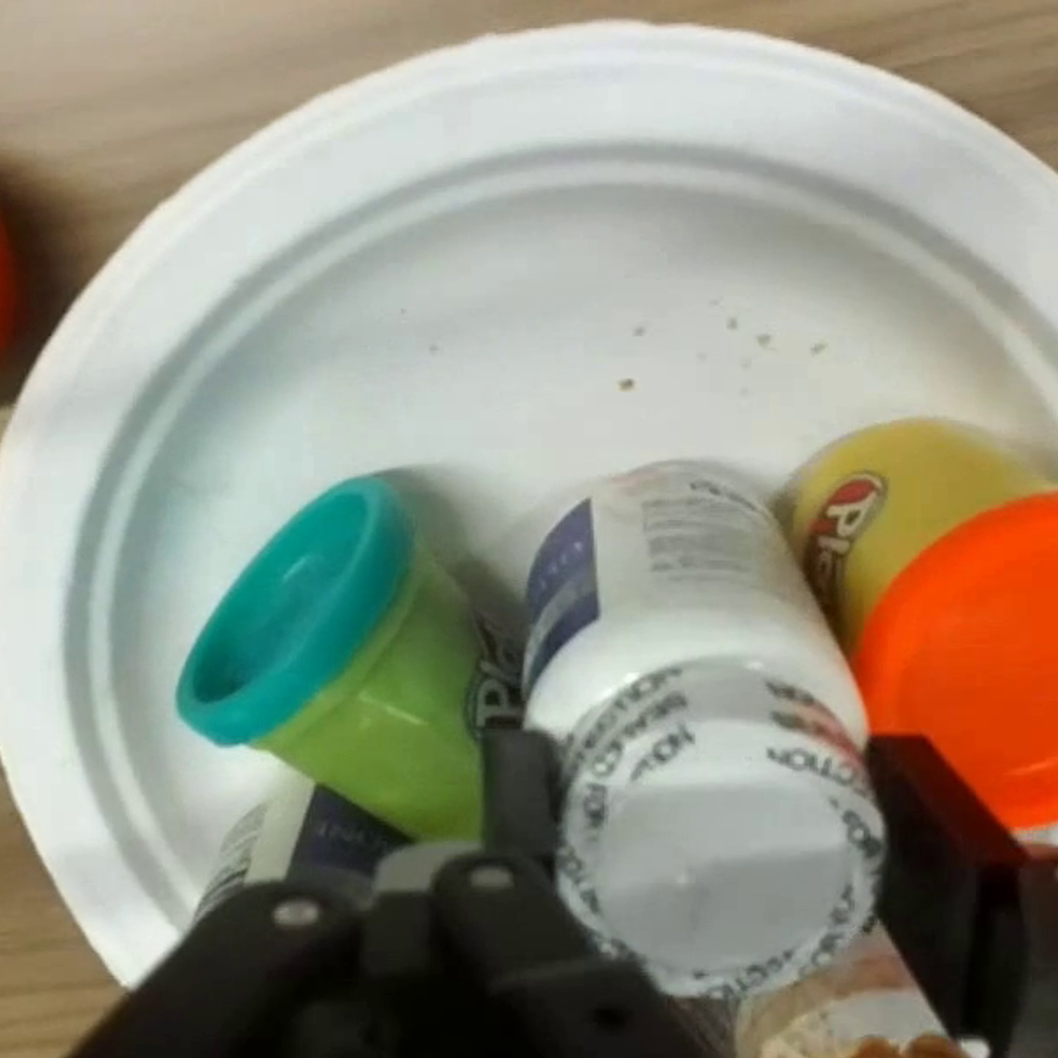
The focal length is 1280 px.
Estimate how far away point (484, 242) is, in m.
0.208
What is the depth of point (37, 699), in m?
0.232
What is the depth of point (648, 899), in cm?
15.8
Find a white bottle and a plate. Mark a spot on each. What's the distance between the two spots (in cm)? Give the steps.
White bottle: pixel (692, 694), depth: about 15.7 cm
Plate: pixel (606, 247), depth: about 20.8 cm
Offset across the image: about 7.0 cm
Depth offset = 20.8 - 15.7 = 5.1 cm
Distance = sqrt(offset across the image^2 + depth offset^2) = sqrt(7.0^2 + 5.1^2) = 8.7 cm
